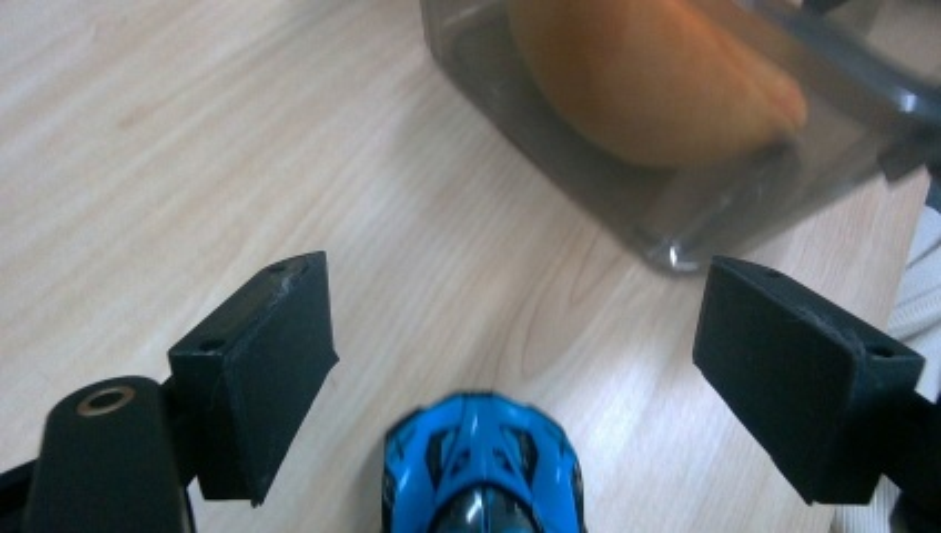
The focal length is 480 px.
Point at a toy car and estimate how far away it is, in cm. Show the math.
Pixel: (482, 460)
Opposite edges: (385, 463), (578, 463)
Size in the image = 578 − 385 = 193 px
Real size ≈ 6.5 cm
Depth = focal length × real size ÷ size in the image = 480 × 6.5 ÷ 193 = 16.2 cm
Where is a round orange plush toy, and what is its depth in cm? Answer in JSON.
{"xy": [651, 81], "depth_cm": 16.6}
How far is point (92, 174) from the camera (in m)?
0.221
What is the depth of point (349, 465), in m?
0.178
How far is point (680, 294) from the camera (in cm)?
21.8
